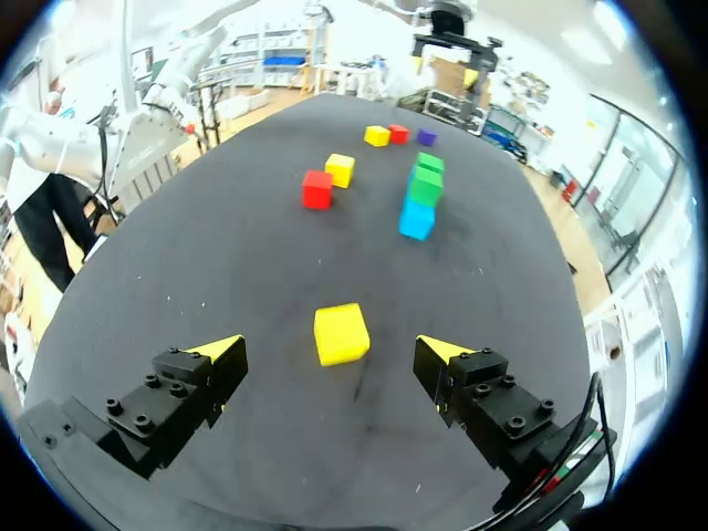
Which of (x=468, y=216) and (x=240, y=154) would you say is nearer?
(x=468, y=216)

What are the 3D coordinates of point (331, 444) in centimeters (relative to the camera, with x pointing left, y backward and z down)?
(0.5, -11.8, 12.2)

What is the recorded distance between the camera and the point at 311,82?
3.64 m

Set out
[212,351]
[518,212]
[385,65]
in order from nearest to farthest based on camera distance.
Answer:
[212,351], [518,212], [385,65]

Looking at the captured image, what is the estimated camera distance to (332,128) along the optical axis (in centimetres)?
42.0

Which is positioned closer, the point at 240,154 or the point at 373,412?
the point at 373,412

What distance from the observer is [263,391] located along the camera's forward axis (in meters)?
0.14

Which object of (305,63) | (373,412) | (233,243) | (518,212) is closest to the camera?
(373,412)

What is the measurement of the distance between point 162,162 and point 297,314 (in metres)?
0.63

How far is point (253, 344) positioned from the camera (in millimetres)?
156

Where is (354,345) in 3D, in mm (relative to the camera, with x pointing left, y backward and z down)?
(-9, -137, 54)

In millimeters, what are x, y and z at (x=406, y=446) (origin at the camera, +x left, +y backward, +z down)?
(-47, -118, 131)

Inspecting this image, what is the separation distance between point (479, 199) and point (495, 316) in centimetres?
21.5

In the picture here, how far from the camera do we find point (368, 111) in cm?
53.6

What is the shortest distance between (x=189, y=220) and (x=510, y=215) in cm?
47.0

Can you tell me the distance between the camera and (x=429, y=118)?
591 mm

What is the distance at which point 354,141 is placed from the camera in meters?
0.39

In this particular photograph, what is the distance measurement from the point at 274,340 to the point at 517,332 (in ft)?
0.76

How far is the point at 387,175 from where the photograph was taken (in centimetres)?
32.4

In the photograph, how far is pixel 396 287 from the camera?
0.20 m

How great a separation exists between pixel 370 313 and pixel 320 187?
13.6 centimetres

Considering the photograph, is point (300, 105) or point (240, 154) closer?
point (240, 154)

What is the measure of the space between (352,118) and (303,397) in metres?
0.54
